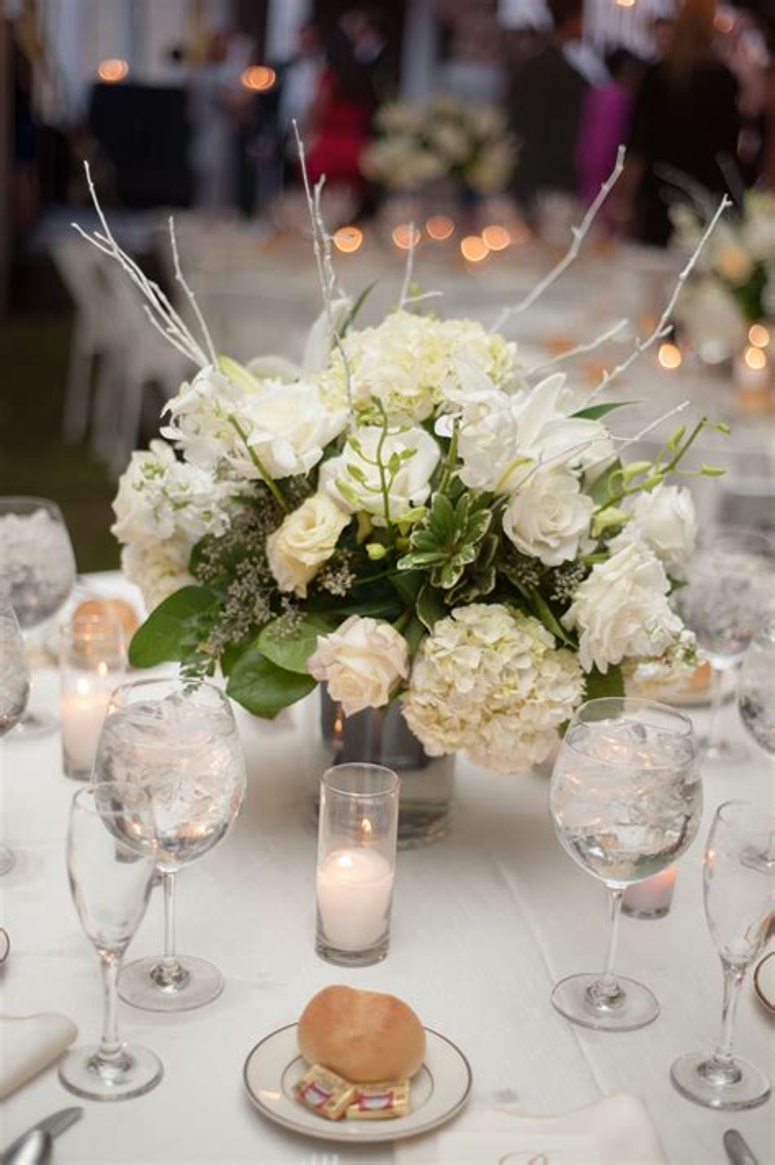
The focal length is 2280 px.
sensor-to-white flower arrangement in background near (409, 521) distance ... 5 ft
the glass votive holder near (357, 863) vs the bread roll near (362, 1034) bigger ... the glass votive holder
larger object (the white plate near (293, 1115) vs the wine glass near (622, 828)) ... the wine glass
